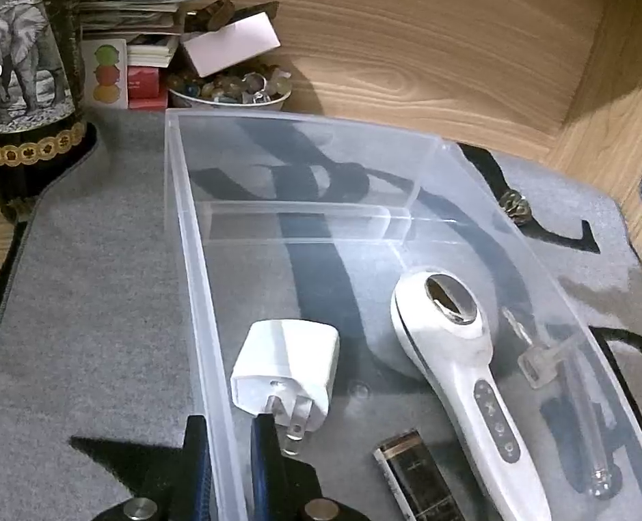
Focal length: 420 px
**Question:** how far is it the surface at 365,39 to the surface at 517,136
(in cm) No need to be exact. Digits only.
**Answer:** 26

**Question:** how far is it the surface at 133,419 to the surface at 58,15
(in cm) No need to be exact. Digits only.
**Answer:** 21

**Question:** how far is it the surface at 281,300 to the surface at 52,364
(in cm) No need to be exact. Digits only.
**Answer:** 12

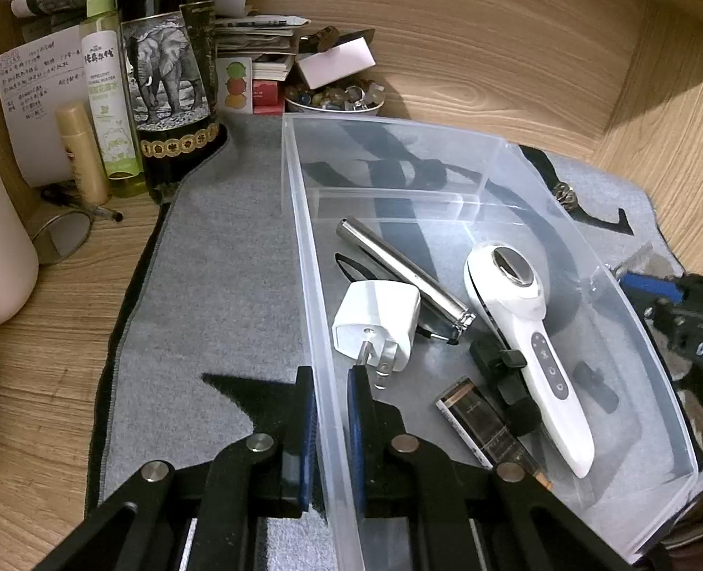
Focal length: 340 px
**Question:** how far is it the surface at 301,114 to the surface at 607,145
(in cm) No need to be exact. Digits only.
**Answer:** 54

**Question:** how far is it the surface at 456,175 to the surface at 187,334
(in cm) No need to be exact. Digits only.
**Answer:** 21

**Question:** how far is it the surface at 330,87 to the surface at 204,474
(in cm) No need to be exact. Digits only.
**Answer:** 35

